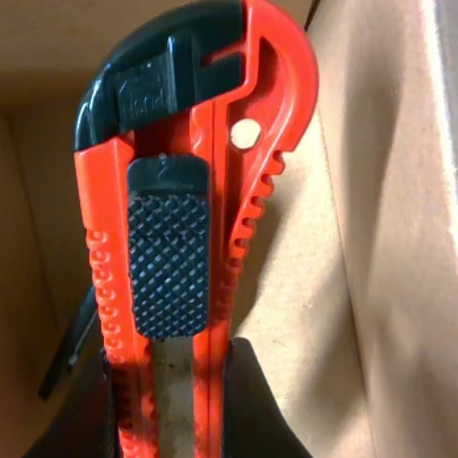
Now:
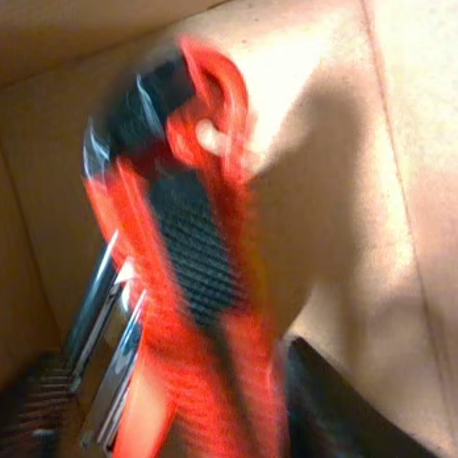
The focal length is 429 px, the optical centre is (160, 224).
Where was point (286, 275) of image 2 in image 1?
[247, 278]
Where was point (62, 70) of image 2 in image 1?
[74, 98]
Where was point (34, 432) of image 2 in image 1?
on the gripper
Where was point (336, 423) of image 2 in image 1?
on the gripper
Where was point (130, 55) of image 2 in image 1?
hidden
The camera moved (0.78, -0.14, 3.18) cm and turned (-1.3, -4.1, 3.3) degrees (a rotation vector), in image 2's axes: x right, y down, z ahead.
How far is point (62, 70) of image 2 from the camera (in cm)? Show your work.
Same point in image 1: (74, 98)
Lens distortion: small
With the camera's turn undone = (74, 98) rotated by (1.3, 4.1, -3.3) degrees = (98, 93)
Shift in x = 98 - 62 = 36 px
Pixels from centre = 98 - 160 = -62 px
Depth = (focal length * move right - pixels from centre * move ahead) / shift = (429 * 0.78 - (-62) * 3.18) / 36 = (334.62 - (-197.16)) / 36 = 531.78 / 36 = 14.8 cm
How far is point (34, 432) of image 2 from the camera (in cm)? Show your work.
Same point in image 1: it moves with the camera, so can't triangulate
Depth ≈ 6.8 cm
